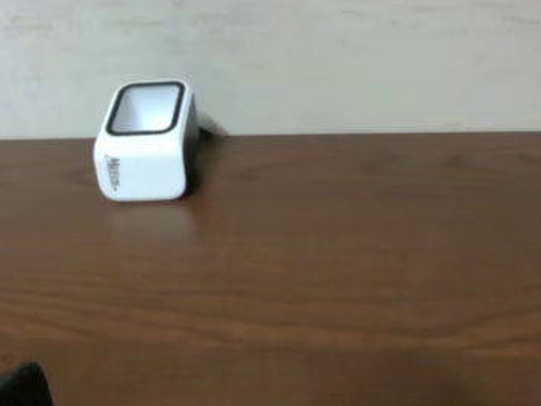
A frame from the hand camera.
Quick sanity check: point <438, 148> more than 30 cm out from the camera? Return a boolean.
True
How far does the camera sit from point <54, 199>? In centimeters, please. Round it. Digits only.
52
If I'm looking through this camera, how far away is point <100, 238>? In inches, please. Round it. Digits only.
18
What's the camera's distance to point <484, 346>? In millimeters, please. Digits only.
307
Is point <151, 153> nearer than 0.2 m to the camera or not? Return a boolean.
False
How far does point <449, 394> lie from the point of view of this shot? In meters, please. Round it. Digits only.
0.28
